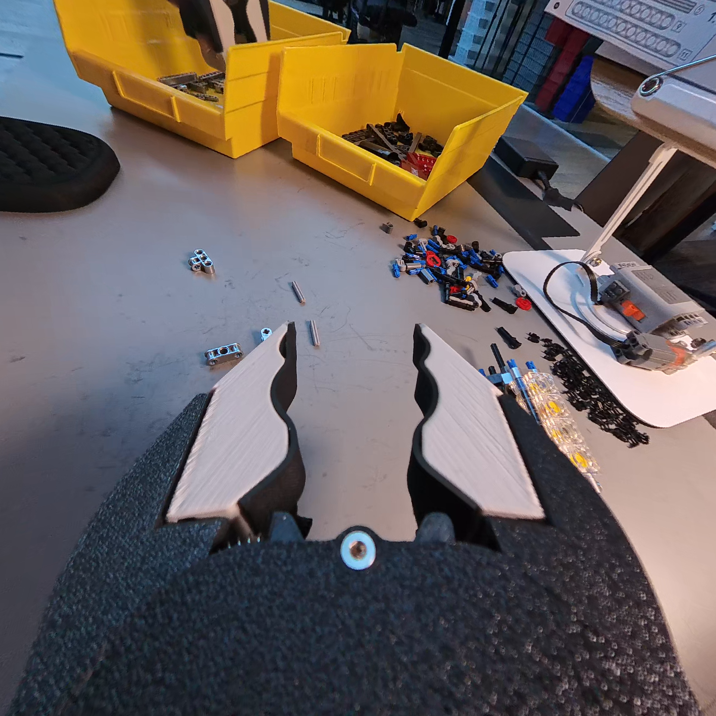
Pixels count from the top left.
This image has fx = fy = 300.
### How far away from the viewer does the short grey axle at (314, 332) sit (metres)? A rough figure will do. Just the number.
0.23

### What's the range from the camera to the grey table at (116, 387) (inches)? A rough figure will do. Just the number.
7

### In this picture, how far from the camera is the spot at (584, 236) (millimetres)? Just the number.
435

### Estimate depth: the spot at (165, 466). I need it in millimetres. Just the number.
70

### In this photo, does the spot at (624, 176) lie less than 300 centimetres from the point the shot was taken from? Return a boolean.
True

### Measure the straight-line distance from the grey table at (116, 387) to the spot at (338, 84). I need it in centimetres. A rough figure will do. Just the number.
45

